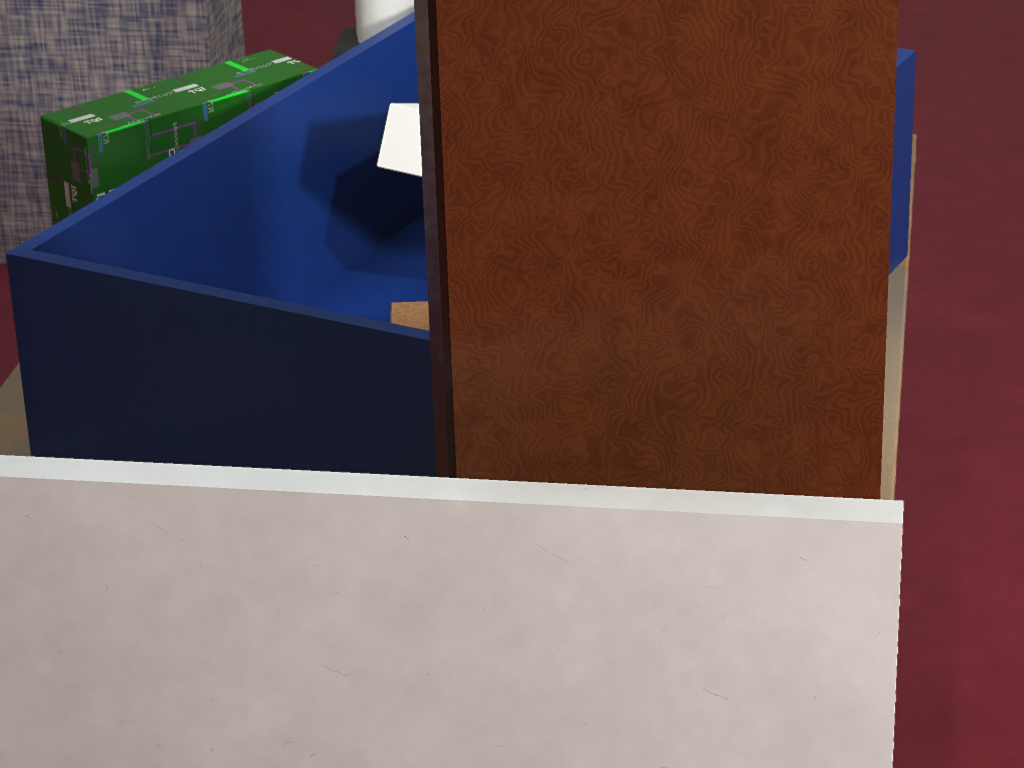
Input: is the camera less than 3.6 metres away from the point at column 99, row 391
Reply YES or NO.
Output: YES
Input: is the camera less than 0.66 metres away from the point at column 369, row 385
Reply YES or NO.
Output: NO
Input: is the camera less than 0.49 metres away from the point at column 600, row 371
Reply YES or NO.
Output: NO
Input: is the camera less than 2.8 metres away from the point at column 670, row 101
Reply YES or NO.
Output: YES
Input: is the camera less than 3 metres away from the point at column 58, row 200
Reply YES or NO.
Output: YES
